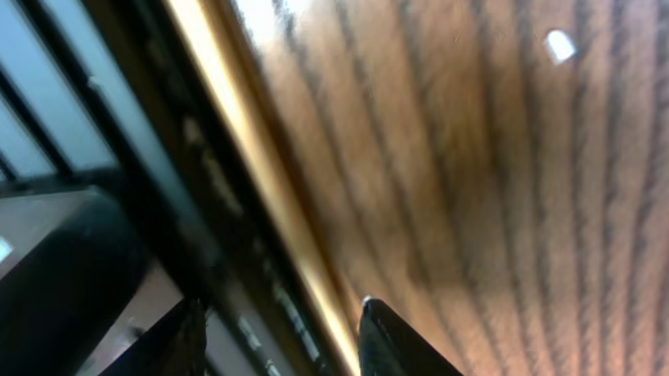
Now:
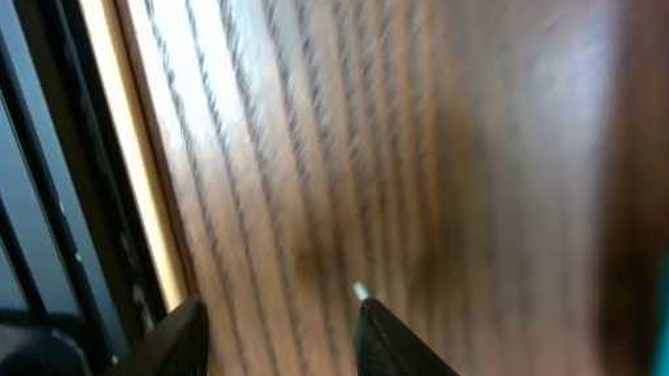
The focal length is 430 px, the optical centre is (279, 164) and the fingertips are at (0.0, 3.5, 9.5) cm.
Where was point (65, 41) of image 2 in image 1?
out of view
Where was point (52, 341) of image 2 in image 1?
[90, 204]
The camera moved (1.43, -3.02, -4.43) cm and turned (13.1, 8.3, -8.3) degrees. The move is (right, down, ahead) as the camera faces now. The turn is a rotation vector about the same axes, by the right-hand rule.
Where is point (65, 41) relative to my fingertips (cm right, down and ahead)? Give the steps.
Match in image 1: out of view, so can't triangulate
Estimated depth ≈ 10.4 cm
Right of the camera = (x - centre x) * depth / focal length = (65 - 279) * 10.4 / 430 = -5.2 cm
Down from the camera = (y - centre y) * depth / focal length = (41 - 164) * 10.4 / 430 = -3.0 cm
From the fingertips = (right, down, depth) - fingertips = (-5.2, -3.0, 10.4) - (0.0, 3.5, 9.5) = (-5.2, -6.5, 0.9) cm
Between the fingers? no
